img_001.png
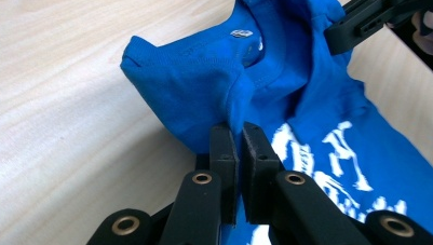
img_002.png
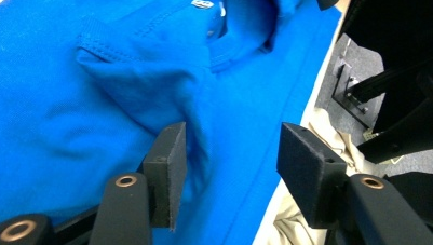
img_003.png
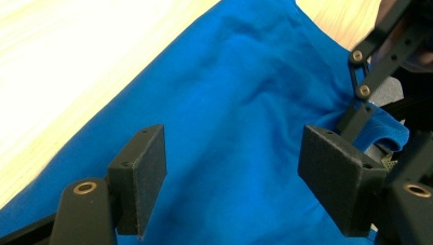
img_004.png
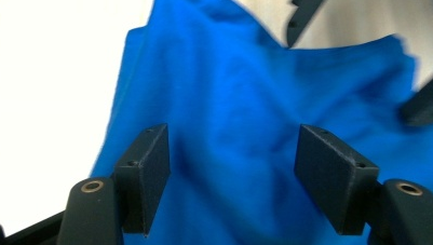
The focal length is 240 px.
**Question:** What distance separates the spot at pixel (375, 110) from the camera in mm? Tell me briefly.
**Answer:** Maybe 132 mm.

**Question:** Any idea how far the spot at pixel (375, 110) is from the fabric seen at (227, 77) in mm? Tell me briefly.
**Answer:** Straight line: 87 mm.

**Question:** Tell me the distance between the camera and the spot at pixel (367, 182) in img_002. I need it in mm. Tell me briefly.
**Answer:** It's roughly 66 mm from the lens.

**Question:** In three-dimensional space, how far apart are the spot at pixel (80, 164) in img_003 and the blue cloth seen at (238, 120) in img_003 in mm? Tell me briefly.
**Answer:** They're about 117 mm apart.

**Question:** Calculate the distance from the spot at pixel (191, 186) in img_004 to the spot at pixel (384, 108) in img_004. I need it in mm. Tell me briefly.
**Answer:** Somewhere around 116 mm.

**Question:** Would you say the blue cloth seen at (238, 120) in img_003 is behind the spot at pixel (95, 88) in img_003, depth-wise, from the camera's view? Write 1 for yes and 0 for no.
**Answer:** 1

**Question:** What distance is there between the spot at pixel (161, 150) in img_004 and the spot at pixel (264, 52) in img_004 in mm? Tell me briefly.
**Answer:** 84 mm

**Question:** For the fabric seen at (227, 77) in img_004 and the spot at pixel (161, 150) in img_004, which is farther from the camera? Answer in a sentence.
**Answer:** The fabric seen at (227, 77) in img_004 is the farther one.

